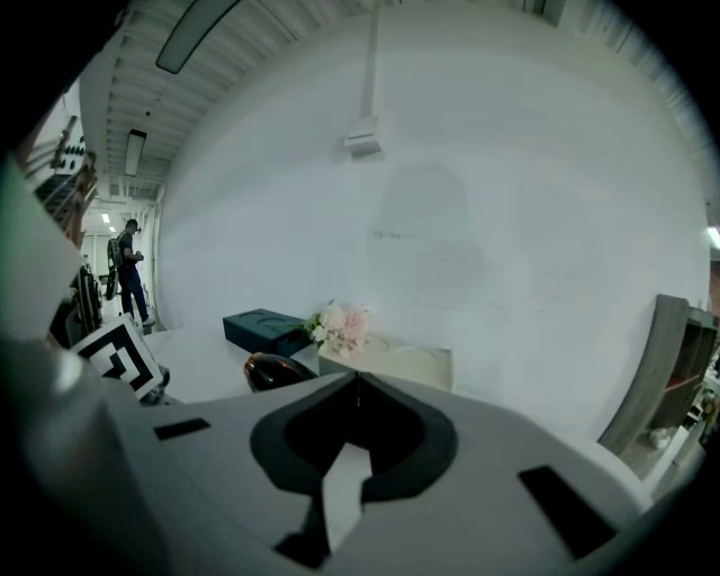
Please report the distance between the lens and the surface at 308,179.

0.439 m

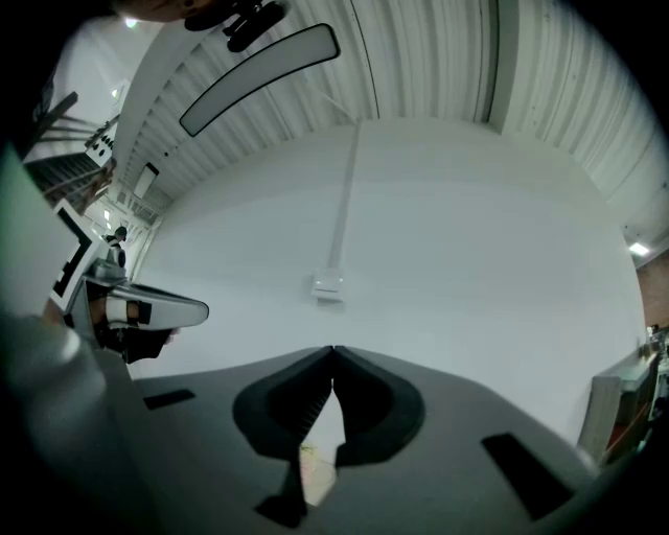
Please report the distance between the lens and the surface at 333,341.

0.401 m

